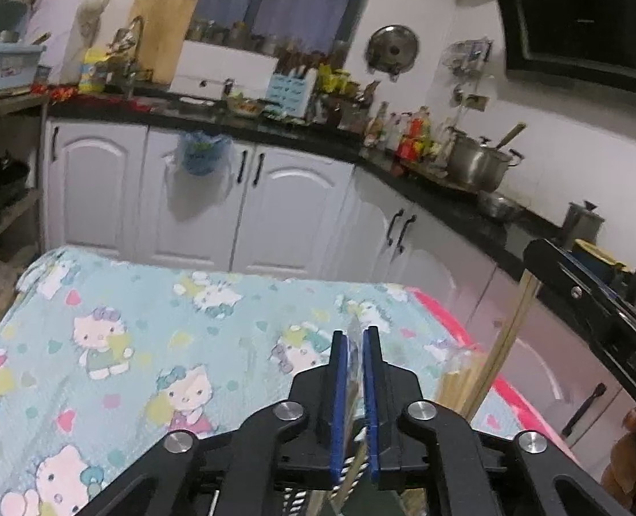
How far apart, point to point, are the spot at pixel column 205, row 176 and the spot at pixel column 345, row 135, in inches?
31.3 in

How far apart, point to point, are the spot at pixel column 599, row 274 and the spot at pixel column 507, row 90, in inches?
44.7 in

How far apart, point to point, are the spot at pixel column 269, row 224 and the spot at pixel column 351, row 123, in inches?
28.5 in

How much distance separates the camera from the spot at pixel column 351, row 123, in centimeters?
171.1 cm

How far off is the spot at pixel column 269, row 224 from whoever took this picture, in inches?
55.6 in

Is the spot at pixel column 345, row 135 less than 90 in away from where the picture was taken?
yes

